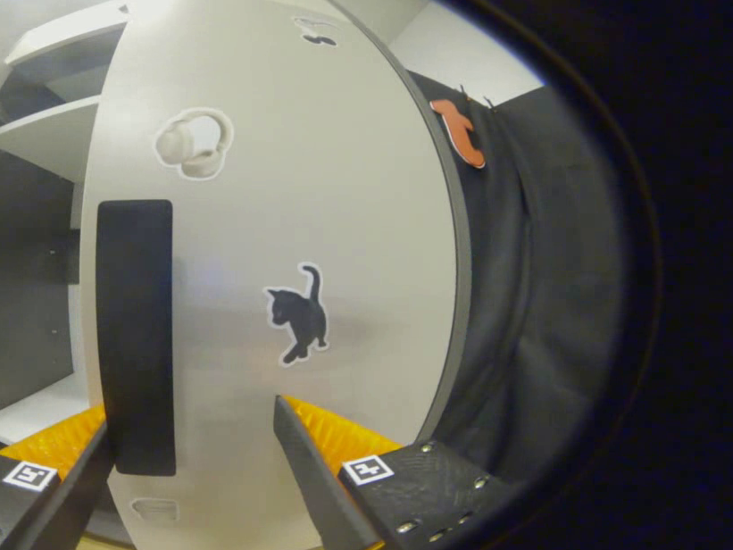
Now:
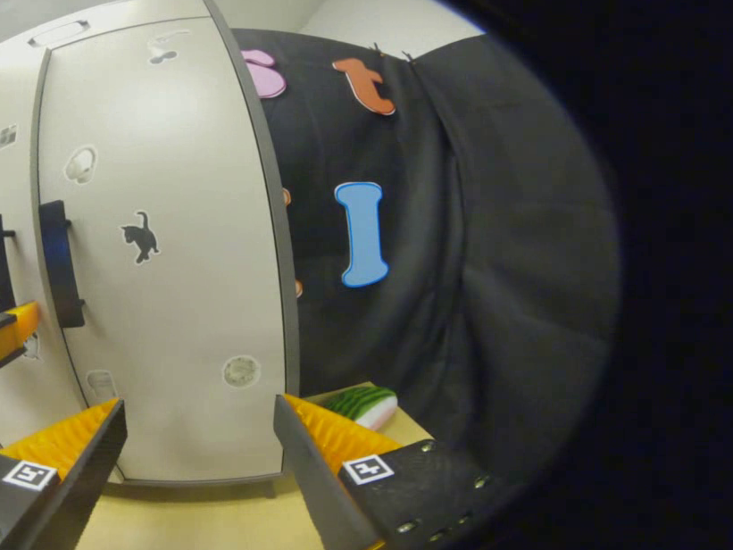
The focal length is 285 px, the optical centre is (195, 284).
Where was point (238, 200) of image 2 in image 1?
[434, 263]
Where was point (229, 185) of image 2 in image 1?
[425, 238]
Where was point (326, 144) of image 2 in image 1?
hidden
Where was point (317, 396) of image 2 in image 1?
hidden
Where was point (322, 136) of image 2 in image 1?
hidden
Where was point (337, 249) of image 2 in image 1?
hidden
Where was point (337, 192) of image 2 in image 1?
hidden
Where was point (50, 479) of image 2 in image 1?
on the gripper
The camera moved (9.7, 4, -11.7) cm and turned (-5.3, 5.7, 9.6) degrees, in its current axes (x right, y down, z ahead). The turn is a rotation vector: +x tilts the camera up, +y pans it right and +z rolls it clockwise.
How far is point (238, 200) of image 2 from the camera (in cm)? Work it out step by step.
Same point in image 1: (434, 263)
Lens distortion: too large to triangulate
Estimated depth ~ 27.1 cm
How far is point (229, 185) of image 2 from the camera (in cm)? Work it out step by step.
Same point in image 1: (425, 238)
Lens distortion: too large to triangulate
Estimated depth ~ 26.9 cm
